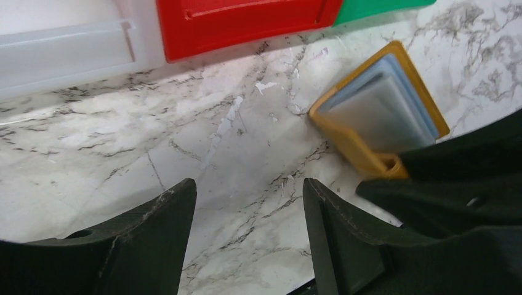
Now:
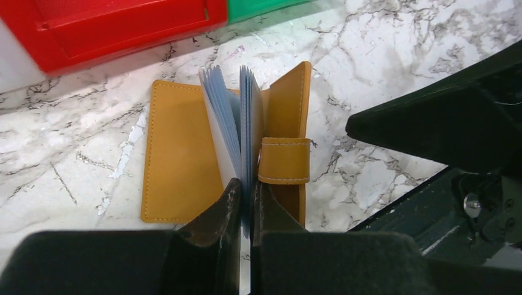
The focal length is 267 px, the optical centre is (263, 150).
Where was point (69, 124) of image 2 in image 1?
[165, 110]
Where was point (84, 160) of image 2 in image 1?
[176, 148]
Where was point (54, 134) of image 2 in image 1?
[151, 119]
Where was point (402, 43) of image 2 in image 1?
[456, 63]
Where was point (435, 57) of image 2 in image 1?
[478, 80]
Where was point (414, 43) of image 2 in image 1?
[465, 64]
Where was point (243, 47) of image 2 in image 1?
[327, 50]
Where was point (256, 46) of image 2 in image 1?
[338, 50]
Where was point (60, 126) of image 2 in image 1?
[156, 111]
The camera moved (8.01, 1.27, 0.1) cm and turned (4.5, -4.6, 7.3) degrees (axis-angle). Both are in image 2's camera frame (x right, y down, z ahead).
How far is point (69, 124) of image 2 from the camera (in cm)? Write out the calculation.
In image 1: (165, 110)
Lens distortion: small
Corrected for the turn = (165, 110) rotated by (-4.5, 4.6, -7.3) degrees = (186, 143)
Parallax in x = 186 - 69 = 117 px
Pixels from centre = 186 - 263 = -77 px
Depth = (focal length * move right - pixels from centre * move ahead) / parallax = (267 * 8.01 - (-77) * 0.1) / 117 = (2138.67 - (-7.7)) / 117 = 2146.37 / 117 = 18.3 cm
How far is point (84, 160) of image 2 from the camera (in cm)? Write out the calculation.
In image 1: (176, 148)
Lens distortion: small
Corrected for the turn = (176, 148) rotated by (-4.5, 4.6, -7.3) degrees = (201, 178)
Parallax in x = 201 - 84 = 117 px
Pixels from centre = 201 - 263 = -62 px
Depth = (focal length * move right - pixels from centre * move ahead) / parallax = (267 * 8.01 - (-62) * 0.1) / 117 = (2138.67 - (-6.2)) / 117 = 2144.87 / 117 = 18.3 cm
